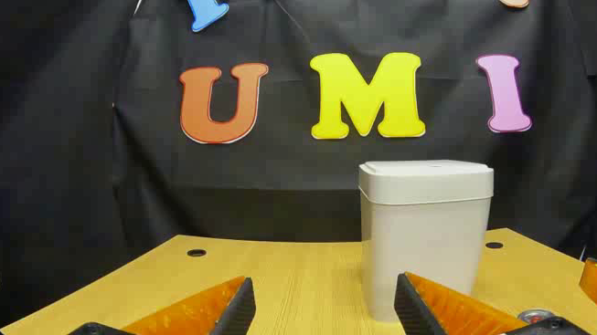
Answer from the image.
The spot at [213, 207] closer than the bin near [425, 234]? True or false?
false
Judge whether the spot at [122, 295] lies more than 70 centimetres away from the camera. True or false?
false
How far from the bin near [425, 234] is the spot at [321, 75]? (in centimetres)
About 69.3 centimetres apart.
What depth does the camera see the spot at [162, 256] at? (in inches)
I'd say 27.9 inches.
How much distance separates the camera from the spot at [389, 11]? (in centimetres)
The camera is 87.5 centimetres from the spot at [389, 11].
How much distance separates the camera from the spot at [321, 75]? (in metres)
Estimated at 0.892 metres.
